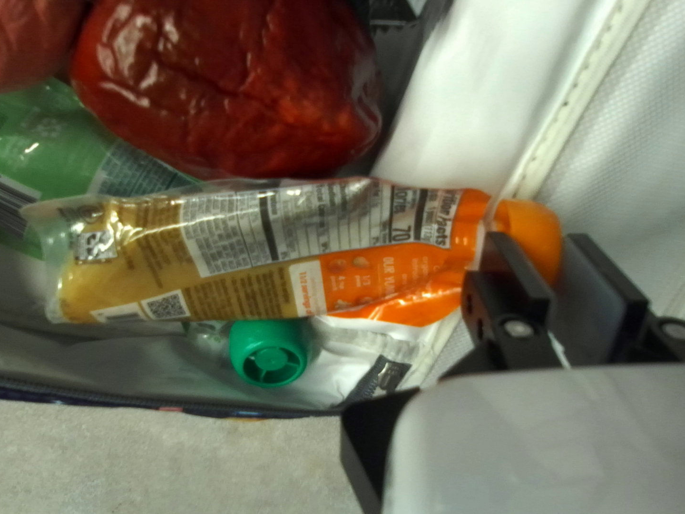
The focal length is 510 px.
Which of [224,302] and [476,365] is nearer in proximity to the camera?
[476,365]

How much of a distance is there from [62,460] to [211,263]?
197 millimetres

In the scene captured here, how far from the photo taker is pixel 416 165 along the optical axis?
0.166 m

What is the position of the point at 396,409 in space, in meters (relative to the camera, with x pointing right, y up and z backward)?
(0.010, -0.030, -0.099)

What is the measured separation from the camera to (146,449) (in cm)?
28.2

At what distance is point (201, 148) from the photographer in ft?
0.448

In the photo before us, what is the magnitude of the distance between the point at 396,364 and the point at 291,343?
4.7cm

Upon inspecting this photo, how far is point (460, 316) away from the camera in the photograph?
198 millimetres

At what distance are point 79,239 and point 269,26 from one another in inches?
3.42

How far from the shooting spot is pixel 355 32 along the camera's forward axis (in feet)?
0.482

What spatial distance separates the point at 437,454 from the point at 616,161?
152 mm

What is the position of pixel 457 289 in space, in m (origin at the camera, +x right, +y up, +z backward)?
(0.040, -0.011, -0.177)

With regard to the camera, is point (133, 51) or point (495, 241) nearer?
point (133, 51)

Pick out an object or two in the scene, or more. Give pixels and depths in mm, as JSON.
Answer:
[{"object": "green pouch", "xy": [11, 172], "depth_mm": 173}, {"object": "teal cap", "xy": [269, 351], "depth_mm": 192}, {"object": "orange pouch", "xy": [268, 250], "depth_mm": 163}]

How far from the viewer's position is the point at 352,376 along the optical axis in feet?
0.684

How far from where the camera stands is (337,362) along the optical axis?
0.671 ft

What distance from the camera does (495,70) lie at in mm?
153

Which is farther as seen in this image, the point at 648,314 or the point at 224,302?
the point at 224,302
